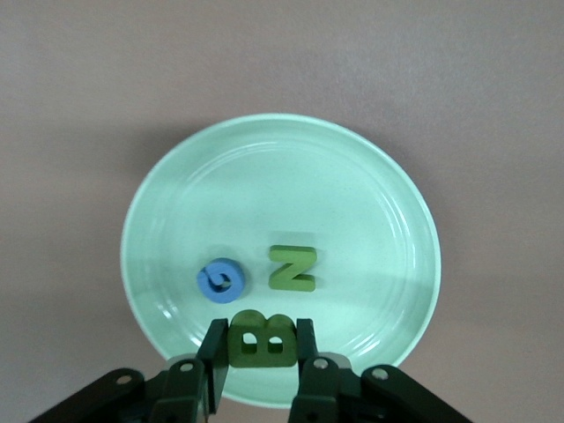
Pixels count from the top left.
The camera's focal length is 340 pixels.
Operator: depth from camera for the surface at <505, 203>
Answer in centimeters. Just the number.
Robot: 21.3
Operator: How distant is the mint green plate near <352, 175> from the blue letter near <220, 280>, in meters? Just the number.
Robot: 0.112
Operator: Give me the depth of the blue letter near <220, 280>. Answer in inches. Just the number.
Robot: 9.1
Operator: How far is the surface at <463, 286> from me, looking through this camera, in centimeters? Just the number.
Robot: 23.0
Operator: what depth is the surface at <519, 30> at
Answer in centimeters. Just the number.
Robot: 18.8
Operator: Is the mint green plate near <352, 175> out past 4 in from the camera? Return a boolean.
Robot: True
